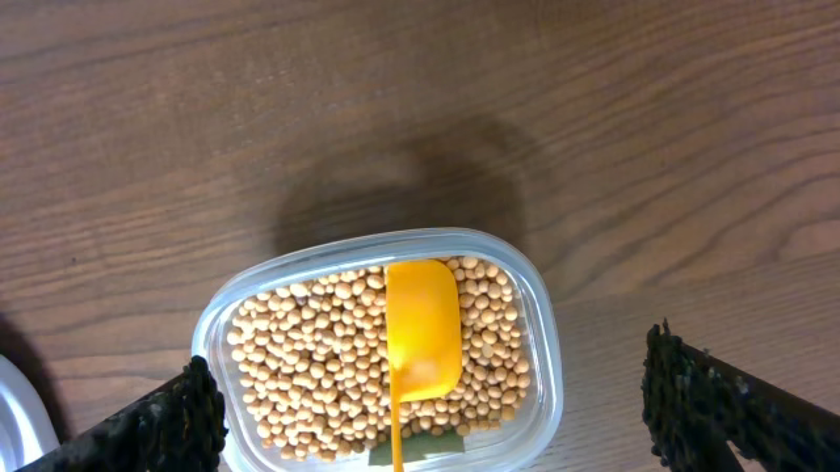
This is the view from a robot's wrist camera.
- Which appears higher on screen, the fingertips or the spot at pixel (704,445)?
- The fingertips.
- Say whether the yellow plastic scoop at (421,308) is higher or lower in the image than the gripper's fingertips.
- Higher.
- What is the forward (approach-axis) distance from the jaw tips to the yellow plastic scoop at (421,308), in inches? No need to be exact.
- 3 inches.
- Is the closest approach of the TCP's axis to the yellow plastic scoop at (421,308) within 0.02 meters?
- No.
